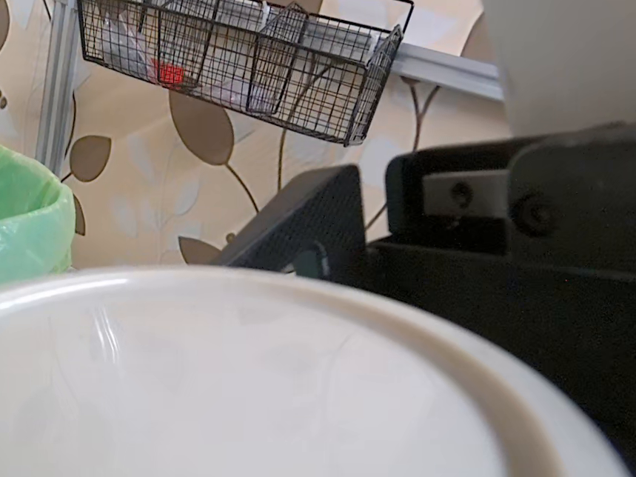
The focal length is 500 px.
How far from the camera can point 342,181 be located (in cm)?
13.6

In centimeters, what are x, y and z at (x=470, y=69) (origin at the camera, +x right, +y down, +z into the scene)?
(15.8, -17.6, 66.2)

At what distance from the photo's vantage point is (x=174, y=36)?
58.7cm

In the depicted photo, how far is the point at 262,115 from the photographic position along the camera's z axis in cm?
62.4

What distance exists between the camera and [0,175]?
28.4 centimetres

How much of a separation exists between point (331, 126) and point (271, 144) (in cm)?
13.2

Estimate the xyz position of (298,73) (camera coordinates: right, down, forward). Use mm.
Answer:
(-31, -180, 623)

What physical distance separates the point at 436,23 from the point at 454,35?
0.083 feet

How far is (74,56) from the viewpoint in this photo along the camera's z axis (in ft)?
2.537

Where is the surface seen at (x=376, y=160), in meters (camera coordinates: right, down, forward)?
(0.065, -0.093, 0.717)

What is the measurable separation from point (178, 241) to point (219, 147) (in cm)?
15.7

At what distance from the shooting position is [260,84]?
2.015ft

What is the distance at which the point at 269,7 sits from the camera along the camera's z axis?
68.0 centimetres

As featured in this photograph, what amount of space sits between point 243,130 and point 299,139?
3.29 inches

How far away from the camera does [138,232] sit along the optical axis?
0.807 metres

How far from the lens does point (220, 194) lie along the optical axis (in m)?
0.768
